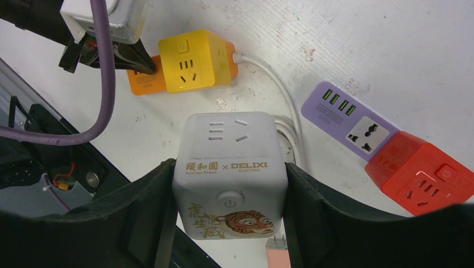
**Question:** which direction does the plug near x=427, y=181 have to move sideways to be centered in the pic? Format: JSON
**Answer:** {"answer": "left"}

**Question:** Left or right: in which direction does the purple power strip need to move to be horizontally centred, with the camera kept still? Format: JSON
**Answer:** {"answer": "left"}

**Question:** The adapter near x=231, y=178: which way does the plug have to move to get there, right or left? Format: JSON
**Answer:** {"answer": "left"}

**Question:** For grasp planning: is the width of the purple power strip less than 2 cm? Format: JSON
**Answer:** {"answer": false}

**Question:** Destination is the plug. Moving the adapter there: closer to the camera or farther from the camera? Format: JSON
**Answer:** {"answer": "farther"}

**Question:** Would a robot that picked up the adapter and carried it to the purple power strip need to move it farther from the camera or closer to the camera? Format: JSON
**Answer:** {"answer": "farther"}

